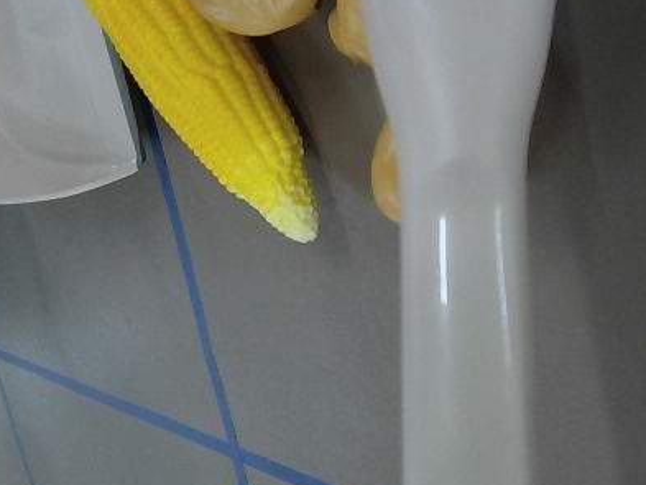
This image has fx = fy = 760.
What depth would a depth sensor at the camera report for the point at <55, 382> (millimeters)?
649
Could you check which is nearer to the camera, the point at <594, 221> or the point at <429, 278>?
point at <429, 278>
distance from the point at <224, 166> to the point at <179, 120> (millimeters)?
26
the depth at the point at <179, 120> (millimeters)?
303
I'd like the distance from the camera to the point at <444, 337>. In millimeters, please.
127
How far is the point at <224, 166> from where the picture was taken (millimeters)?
298
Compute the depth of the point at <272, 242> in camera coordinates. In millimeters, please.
360
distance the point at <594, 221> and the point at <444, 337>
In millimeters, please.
122
